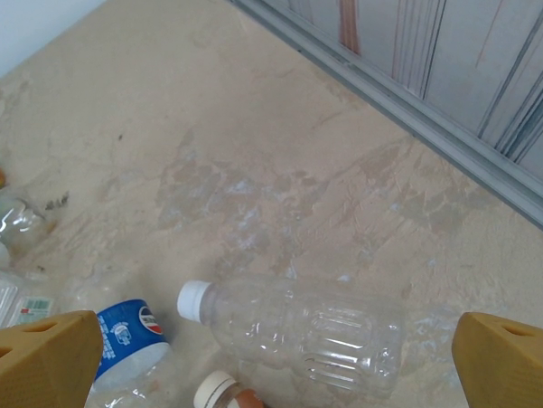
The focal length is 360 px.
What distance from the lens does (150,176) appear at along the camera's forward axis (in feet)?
1.250

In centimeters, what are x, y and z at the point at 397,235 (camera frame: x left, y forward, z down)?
(-10.6, 29.6, 2.6)

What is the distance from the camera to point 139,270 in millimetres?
339

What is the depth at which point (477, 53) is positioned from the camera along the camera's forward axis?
0.295 meters

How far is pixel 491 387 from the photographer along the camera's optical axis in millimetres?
78

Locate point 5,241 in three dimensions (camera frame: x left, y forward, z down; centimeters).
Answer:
(26.0, 34.8, 3.7)

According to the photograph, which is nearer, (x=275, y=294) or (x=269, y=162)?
(x=275, y=294)

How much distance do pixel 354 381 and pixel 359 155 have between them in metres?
0.196

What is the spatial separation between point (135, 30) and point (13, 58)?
196 mm

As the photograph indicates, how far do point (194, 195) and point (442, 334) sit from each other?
248 millimetres

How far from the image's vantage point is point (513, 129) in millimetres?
317

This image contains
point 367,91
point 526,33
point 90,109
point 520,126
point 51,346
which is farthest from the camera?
point 90,109

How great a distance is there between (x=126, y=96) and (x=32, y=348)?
42.4 cm

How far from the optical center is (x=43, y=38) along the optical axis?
525 mm

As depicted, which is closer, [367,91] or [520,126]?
[520,126]

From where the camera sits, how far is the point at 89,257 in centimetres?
35.8

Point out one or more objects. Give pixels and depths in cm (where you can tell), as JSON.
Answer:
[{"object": "blue-label bottle", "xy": [127, 334], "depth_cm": 26.2}, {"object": "clear white-capped bottle", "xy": [304, 334]}, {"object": "metal rail", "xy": [412, 121], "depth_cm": 36.4}]

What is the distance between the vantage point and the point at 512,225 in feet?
0.914
